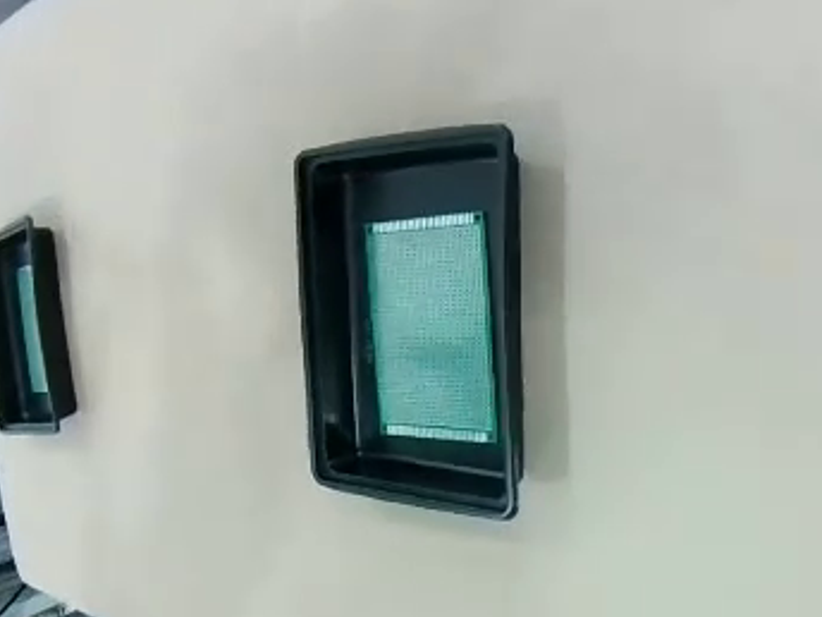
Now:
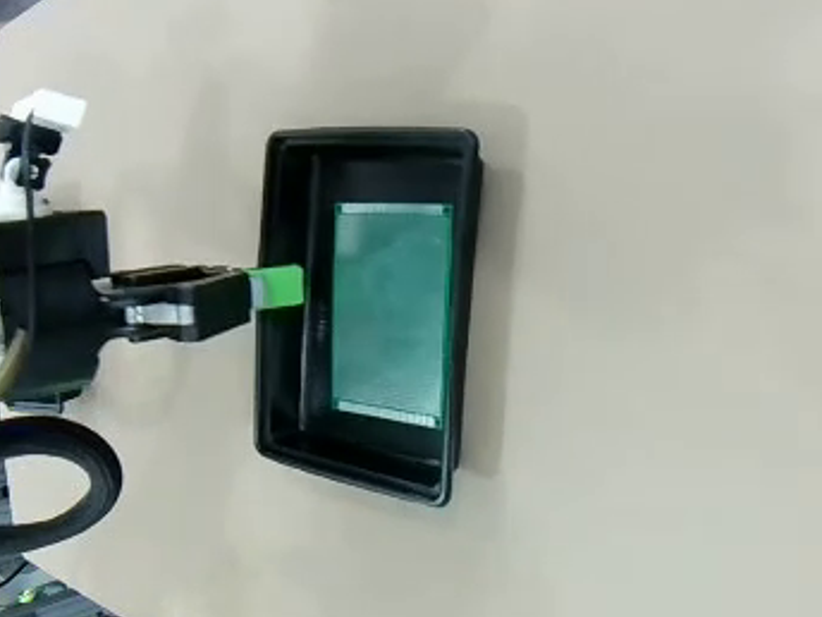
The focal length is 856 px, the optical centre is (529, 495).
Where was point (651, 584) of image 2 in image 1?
[681, 581]
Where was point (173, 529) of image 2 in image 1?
[182, 554]
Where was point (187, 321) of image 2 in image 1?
moved
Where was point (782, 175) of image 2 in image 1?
[792, 173]
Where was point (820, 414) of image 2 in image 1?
out of view
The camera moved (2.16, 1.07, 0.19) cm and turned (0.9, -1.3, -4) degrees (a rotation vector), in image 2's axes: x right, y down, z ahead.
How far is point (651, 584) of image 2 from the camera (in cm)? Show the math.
Match in image 1: (681, 581)
Lens distortion: small
With the camera's turn undone = (681, 581) rotated by (-0.9, 1.3, 4) degrees = (695, 606)
Shift in x = 695 - 651 = 44 px
Pixels from centre = 695 - 529 = 166 px
Depth = (focal length × move right - pixels from centre × move ahead) / shift = (856 × 2.16 - 166 × 0.19) / 44 = (1848.96 - 31.54) / 44 = 1817.42 / 44 = 41.3 cm
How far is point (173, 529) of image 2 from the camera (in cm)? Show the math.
Match in image 1: (182, 554)
Lens distortion: too large to triangulate
Depth by eye ≈ 64.5 cm
